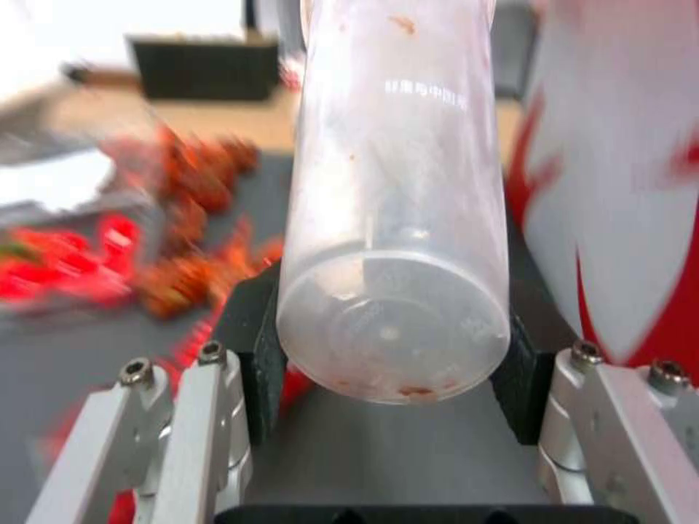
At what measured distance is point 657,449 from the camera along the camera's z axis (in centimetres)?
6.2

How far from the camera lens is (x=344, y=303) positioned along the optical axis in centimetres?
8.9

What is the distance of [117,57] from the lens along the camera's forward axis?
2.199ft

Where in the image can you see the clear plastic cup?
[393, 219]

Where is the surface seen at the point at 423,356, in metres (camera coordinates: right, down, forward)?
(0.020, 0.019, 0.098)

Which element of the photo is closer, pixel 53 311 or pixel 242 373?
pixel 242 373

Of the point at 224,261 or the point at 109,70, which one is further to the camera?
the point at 109,70

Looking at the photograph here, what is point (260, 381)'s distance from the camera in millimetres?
92

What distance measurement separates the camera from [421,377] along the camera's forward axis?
10.4 centimetres

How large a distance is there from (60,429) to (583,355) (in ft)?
0.838

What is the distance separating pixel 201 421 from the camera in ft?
0.222

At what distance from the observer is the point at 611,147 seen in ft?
0.582

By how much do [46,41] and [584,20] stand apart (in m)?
0.946

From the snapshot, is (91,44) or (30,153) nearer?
(30,153)

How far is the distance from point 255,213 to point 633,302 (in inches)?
12.22

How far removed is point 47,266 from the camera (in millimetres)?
252

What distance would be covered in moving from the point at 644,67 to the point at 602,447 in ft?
0.486

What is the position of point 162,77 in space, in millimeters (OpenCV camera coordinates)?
(-320, -236, 590)
